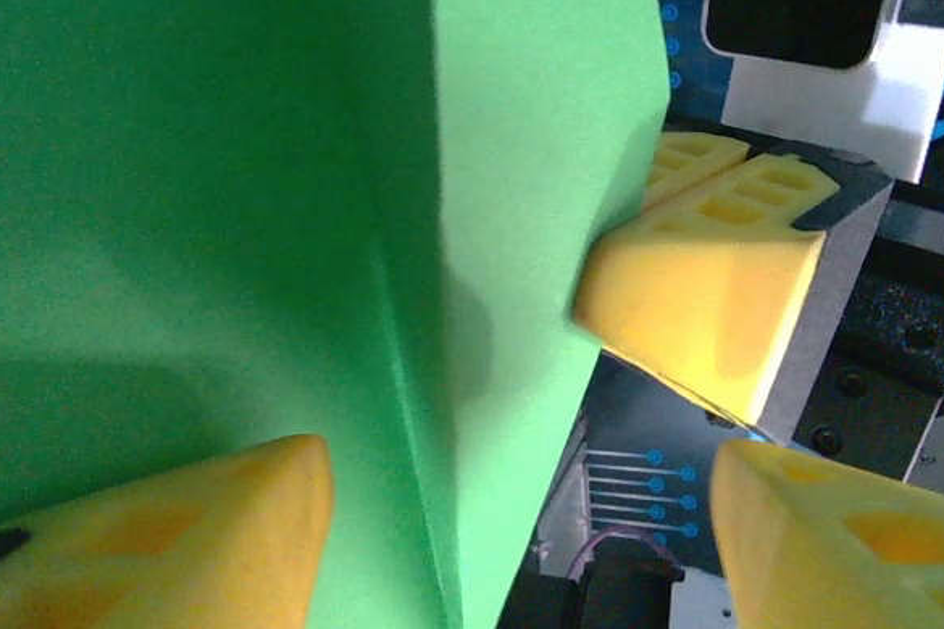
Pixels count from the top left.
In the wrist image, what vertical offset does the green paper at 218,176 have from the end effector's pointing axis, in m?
0.043 metres up
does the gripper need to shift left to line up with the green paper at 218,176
yes
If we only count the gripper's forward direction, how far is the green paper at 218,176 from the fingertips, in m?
0.009 metres
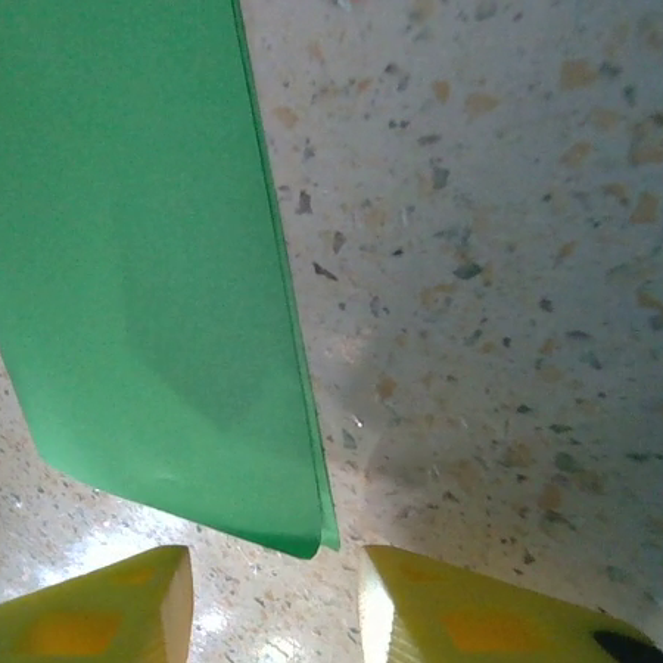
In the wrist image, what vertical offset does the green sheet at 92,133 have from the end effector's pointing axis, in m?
0.063 metres up
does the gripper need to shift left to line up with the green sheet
yes
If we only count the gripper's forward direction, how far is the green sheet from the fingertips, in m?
0.039 metres
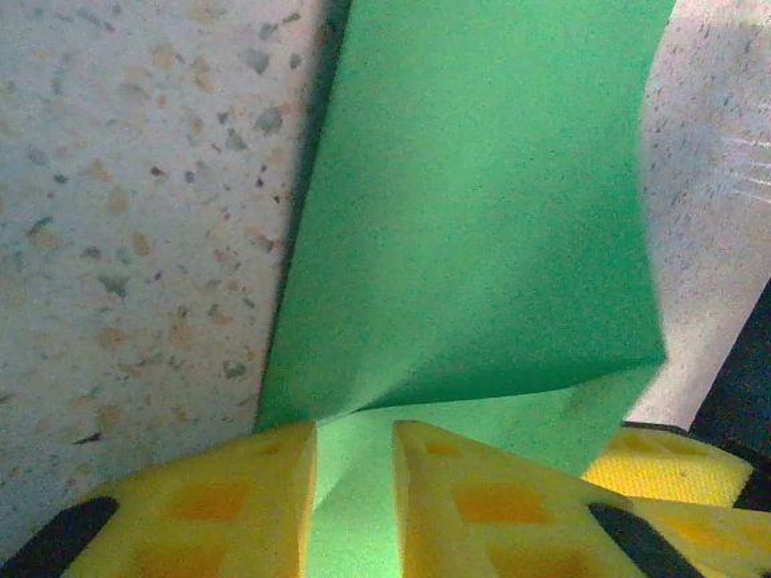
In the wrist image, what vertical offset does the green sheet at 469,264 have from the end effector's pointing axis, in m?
0.024 metres up
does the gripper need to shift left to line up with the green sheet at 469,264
no
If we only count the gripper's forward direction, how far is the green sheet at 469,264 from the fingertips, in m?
0.026 metres
